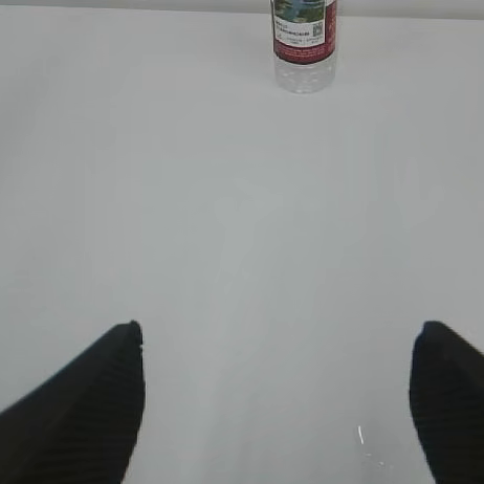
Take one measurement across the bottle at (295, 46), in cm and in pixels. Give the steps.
Real size ≈ 5.9 cm
Opposite edges: (273, 46), (334, 46)
Apparent size = 334 − 273 = 61 px
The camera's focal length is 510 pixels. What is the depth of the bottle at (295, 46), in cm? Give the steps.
Distance from the camera = focal length × real size / apparent size = 510 × 5.9 / 61 = 49.3 cm
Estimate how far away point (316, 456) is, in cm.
31.2
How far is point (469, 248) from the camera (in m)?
0.399
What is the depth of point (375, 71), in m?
0.547
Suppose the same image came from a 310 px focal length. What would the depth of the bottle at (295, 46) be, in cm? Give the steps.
Distance from the camera = focal length × real size / apparent size = 310 × 5.9 / 61 = 30.0 cm
